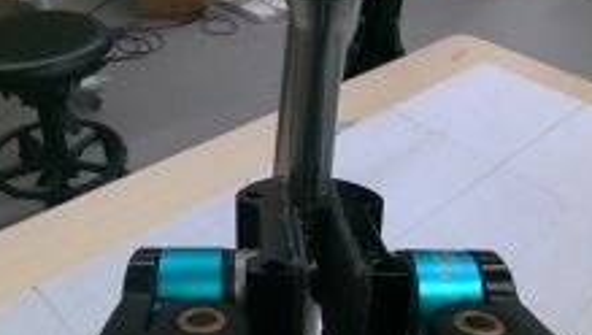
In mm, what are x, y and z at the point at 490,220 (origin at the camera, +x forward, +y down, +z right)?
(511, 46, 163)

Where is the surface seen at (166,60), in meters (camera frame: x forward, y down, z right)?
(2.181, -0.398, -0.490)

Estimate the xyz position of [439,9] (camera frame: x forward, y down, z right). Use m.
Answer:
(2.997, -0.774, 0.695)

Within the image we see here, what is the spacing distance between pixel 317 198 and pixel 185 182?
433 millimetres

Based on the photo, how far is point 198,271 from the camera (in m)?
0.08

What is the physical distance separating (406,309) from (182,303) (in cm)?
3.0

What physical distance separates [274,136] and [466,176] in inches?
7.49

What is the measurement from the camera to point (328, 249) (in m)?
0.09

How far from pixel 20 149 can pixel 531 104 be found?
4.059 ft

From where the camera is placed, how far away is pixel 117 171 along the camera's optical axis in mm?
1413

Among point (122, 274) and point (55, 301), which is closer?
point (55, 301)

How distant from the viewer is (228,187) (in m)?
0.52

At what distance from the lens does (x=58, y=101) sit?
1197 millimetres

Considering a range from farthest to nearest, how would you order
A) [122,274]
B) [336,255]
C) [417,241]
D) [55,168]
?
[55,168]
[417,241]
[122,274]
[336,255]

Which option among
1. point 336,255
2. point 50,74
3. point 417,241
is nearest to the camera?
point 336,255

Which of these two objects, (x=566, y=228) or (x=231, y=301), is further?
(x=566, y=228)

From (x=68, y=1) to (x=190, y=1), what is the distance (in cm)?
57.3

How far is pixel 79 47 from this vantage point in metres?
1.15

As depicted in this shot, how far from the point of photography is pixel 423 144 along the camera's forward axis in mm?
600

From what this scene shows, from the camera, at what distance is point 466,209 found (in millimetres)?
519

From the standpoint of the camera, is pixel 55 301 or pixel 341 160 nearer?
pixel 55 301

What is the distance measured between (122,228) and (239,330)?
0.41m

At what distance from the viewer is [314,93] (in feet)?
0.31
